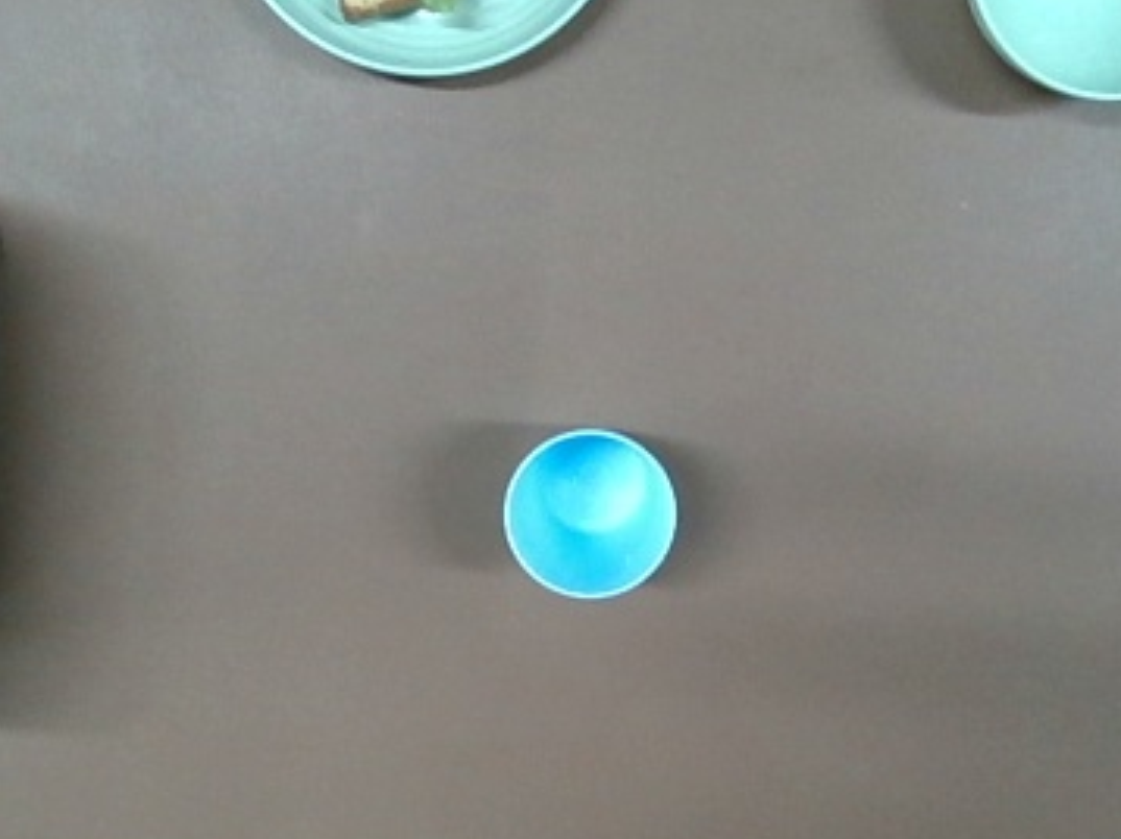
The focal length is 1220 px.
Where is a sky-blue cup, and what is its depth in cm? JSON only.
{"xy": [590, 505], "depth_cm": 62.2}
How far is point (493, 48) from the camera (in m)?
0.574
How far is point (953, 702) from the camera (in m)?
0.648
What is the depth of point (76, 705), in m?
0.656
